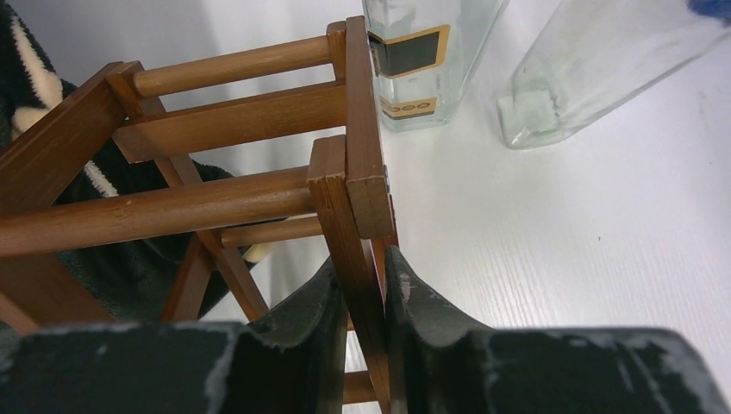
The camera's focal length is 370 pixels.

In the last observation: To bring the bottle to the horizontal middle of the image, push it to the left.
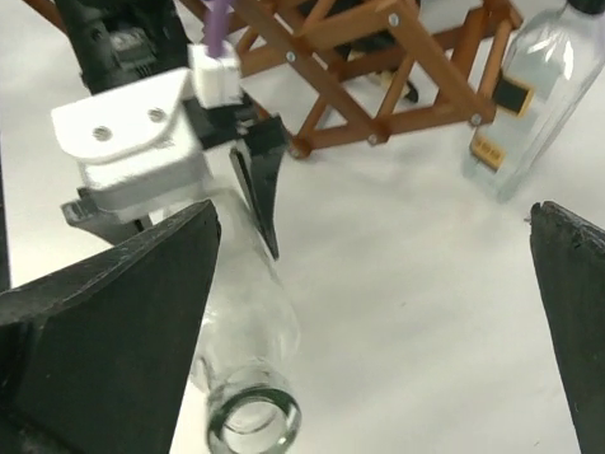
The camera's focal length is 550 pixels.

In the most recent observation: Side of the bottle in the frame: right.
